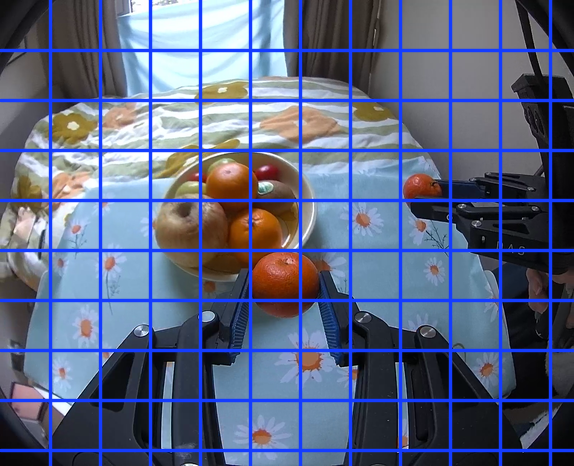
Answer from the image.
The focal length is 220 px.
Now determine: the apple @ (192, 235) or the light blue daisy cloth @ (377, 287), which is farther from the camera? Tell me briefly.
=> That's the light blue daisy cloth.
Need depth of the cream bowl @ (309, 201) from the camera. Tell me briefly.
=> That's 26.7 cm.
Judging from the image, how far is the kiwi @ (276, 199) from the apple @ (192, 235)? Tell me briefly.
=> Looks like 11.3 cm.
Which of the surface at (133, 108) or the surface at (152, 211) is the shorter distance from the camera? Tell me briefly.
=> The surface at (152, 211) is the nearer one.
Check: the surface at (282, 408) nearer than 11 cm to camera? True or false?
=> False.
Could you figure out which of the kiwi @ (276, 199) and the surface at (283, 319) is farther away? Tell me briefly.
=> The kiwi @ (276, 199) is deeper.
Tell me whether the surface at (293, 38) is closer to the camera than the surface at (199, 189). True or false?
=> False.
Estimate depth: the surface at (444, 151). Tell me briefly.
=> 73.3 cm or so.
